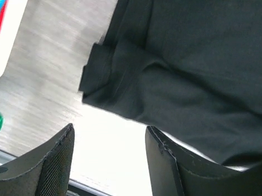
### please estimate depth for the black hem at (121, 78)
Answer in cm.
19.0

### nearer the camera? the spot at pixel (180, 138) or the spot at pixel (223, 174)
spot at pixel (223, 174)

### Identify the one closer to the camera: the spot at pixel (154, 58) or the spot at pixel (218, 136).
spot at pixel (154, 58)

